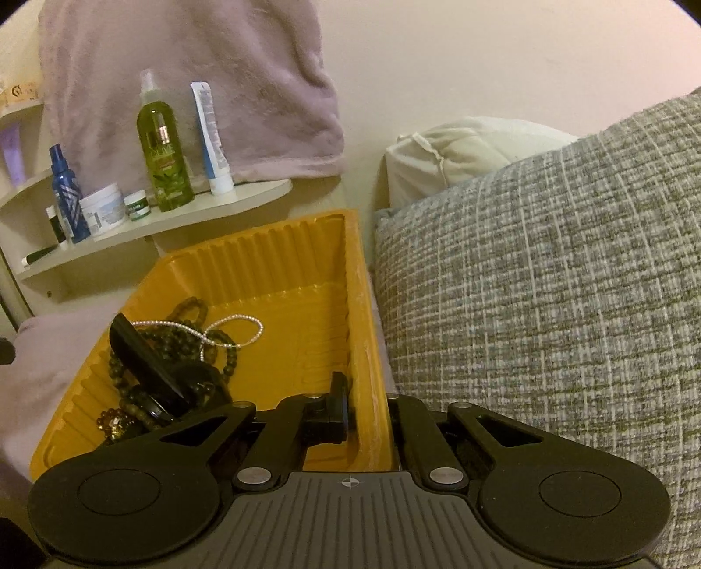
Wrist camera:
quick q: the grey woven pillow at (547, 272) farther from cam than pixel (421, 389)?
no

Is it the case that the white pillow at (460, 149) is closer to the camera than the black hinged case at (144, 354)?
no

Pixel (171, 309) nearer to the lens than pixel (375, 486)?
no

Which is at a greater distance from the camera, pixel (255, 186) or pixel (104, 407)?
pixel (255, 186)

